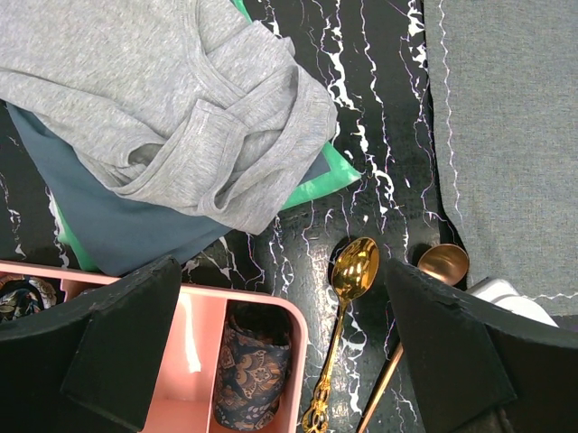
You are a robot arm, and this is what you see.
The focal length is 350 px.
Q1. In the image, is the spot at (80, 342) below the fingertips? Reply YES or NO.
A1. YES

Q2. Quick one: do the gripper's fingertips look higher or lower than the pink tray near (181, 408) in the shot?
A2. higher

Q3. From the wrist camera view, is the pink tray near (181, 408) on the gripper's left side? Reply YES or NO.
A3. YES

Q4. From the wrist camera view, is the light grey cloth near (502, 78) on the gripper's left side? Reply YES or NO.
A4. NO

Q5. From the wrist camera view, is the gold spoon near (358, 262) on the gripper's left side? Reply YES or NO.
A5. NO

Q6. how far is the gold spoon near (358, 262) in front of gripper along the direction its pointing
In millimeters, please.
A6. 100 mm

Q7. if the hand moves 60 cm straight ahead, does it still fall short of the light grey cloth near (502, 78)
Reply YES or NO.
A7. NO

